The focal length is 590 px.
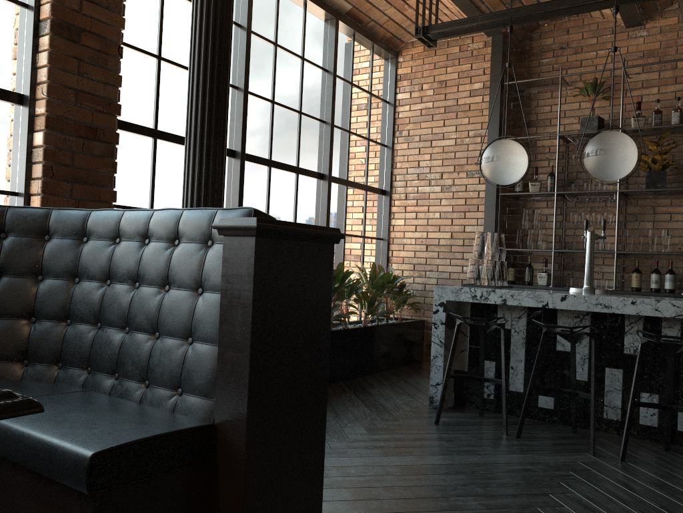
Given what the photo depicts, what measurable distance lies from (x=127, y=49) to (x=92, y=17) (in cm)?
45

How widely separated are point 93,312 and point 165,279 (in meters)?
0.40

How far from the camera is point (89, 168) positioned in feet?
11.5

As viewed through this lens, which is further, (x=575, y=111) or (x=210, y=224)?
(x=575, y=111)

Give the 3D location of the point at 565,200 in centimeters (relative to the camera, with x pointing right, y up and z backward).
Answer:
(232, 58, -611)

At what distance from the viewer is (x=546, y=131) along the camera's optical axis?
246 inches

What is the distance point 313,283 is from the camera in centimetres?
208

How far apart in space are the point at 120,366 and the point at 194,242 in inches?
21.5

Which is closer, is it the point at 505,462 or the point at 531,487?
the point at 531,487

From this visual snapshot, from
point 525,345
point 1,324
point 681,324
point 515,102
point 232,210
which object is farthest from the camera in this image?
point 515,102

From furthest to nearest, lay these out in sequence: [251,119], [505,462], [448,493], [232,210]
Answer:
[251,119] → [505,462] → [448,493] → [232,210]

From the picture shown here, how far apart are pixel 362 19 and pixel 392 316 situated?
3.21 metres

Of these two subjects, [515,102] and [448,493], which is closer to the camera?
[448,493]

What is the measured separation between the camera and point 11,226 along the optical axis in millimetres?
2500

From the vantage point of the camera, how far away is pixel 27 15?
3376 mm

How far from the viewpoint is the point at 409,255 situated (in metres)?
6.64

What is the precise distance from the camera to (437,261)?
21.2 feet

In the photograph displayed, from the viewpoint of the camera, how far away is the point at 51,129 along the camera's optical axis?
331 cm

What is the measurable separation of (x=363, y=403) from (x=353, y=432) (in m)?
0.77

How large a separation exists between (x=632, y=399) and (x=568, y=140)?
346 cm

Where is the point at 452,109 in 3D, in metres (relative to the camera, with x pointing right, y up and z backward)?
(1.21, 1.60, -6.42)

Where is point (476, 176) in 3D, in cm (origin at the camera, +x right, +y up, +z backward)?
(142, 85, -624)

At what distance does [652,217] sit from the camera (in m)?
5.66
